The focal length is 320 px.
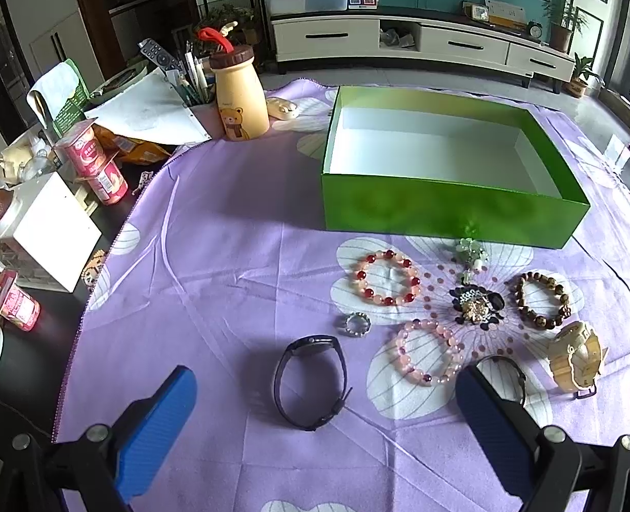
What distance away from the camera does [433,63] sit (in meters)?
1.615

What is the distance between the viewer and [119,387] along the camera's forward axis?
0.233m

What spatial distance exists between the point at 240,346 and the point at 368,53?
1.882m

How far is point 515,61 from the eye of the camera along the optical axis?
1.444 meters

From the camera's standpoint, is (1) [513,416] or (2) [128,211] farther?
(2) [128,211]

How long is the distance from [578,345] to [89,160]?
1.911ft

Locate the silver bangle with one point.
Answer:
[512,370]

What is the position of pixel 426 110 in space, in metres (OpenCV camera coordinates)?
(0.153, -0.206, 0.390)

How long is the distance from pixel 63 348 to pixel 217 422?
0.717 feet

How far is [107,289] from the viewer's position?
0.988ft

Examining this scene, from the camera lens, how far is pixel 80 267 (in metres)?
0.327

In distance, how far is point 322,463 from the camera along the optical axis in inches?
7.54

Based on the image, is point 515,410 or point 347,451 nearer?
point 515,410

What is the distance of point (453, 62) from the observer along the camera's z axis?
156.7cm

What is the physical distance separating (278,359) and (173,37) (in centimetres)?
385.1

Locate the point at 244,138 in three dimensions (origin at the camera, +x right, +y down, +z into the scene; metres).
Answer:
(-0.107, -0.179, 0.449)

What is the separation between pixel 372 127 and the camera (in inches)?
16.87

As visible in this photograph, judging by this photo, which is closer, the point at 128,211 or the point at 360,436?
the point at 360,436
